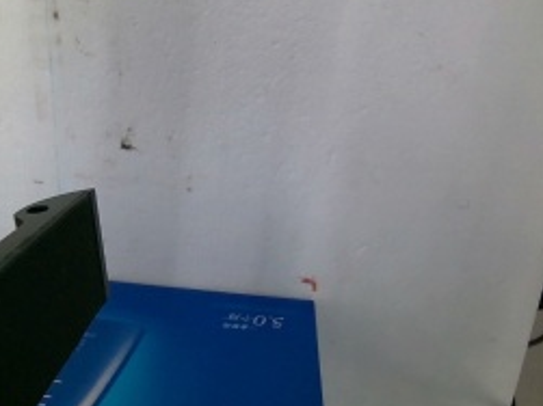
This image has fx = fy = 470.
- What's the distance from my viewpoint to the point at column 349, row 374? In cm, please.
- Roughly 31.3 centimeters from the viewpoint.
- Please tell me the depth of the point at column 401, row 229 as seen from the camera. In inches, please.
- The depth is 11.0 inches.
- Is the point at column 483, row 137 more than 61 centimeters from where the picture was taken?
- nope
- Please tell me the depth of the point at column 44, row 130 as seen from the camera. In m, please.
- That's 0.266 meters.
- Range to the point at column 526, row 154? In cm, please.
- 26.2 centimeters from the camera.
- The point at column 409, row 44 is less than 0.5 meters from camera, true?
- yep
